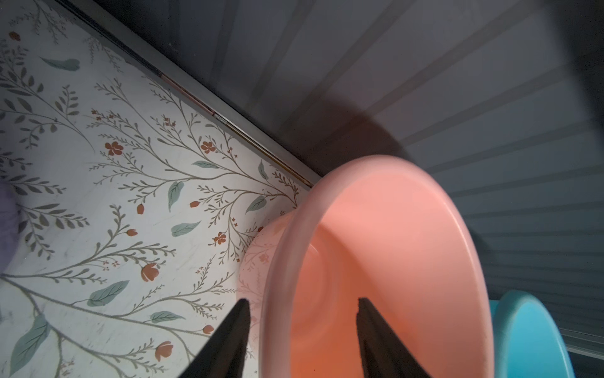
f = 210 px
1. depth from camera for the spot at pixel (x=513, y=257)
Roughly 0.343 m from the viewpoint.
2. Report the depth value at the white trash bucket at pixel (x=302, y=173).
I don't see a white trash bucket.
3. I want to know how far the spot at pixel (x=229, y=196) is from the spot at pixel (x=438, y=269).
Best guess: 0.242 m.
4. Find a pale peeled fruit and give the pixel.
This image doesn't seem to have a pale peeled fruit in it.
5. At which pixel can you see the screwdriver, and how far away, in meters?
I can't see the screwdriver here.
